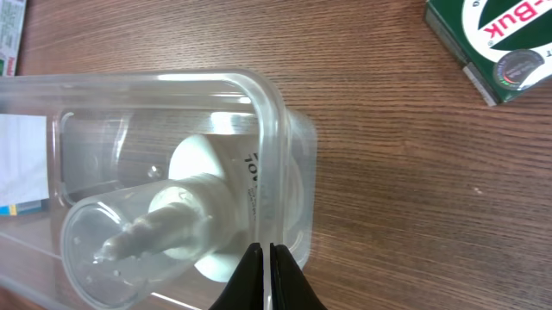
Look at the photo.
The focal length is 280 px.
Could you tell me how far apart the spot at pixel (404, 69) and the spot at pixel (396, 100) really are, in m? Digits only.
0.019
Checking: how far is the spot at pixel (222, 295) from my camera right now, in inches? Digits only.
2.4
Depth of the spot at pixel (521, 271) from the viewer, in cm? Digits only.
15.0
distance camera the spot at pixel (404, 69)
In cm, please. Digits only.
16.6
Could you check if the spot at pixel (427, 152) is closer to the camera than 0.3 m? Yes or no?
Yes
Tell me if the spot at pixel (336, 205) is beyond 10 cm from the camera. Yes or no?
Yes
